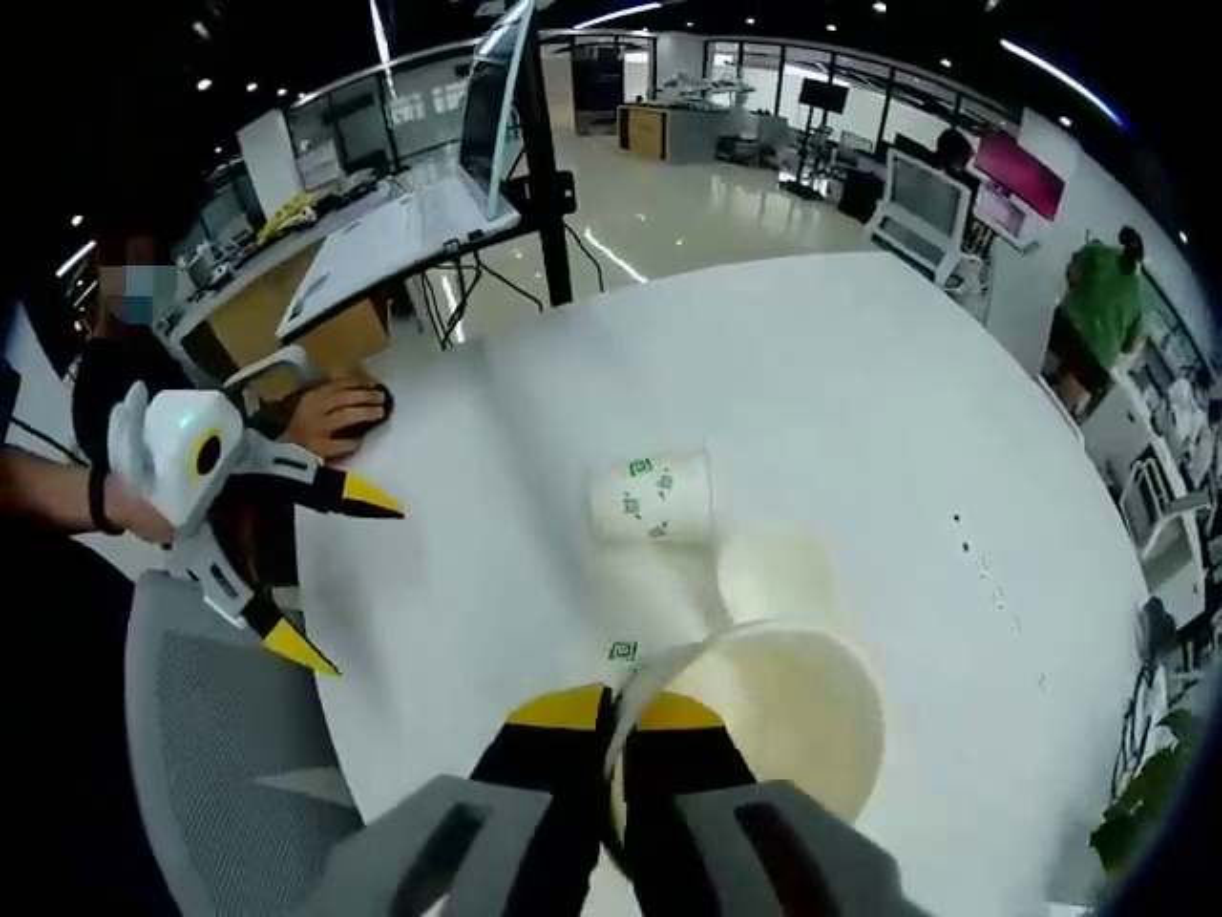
The real width of the cup at (655,497) is roughly eight centimetres.
